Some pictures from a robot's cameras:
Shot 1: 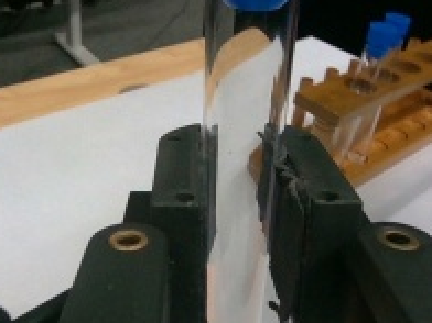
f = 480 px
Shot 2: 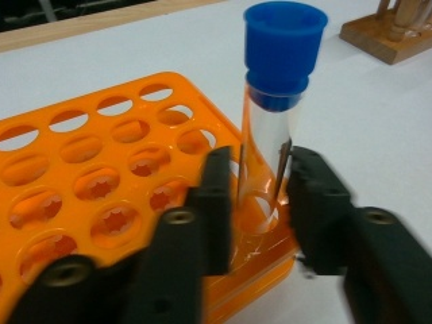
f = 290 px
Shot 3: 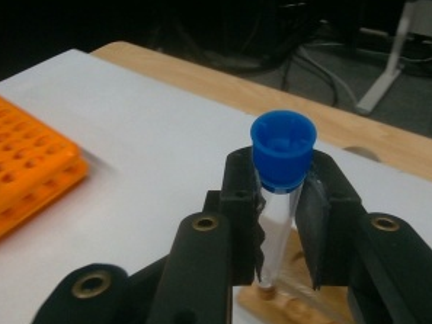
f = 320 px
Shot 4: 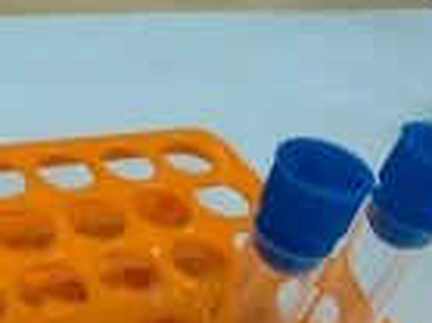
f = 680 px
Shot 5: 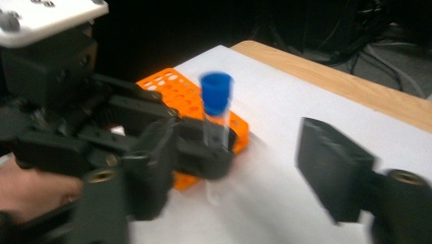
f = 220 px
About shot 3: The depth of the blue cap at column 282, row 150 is 0.08 m.
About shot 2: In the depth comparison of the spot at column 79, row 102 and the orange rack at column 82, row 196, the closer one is the orange rack at column 82, row 196.
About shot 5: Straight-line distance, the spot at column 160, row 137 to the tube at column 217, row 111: 0.04 m.
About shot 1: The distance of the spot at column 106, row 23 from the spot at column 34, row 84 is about 1.80 m.
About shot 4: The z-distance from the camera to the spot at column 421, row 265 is 0.15 m.
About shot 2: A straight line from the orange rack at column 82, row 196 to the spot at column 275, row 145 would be 0.08 m long.
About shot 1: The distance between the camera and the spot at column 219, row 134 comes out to 0.08 m.
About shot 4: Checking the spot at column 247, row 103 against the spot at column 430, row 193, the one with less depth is the spot at column 430, row 193.
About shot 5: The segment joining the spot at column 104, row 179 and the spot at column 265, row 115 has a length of 0.33 m.
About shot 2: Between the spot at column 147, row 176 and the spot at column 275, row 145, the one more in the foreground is the spot at column 275, row 145.
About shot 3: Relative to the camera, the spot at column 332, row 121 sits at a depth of 0.42 m.
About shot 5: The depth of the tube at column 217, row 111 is 0.11 m.
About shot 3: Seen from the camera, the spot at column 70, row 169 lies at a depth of 0.35 m.
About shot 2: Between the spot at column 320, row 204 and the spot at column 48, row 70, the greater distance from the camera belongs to the spot at column 48, row 70.
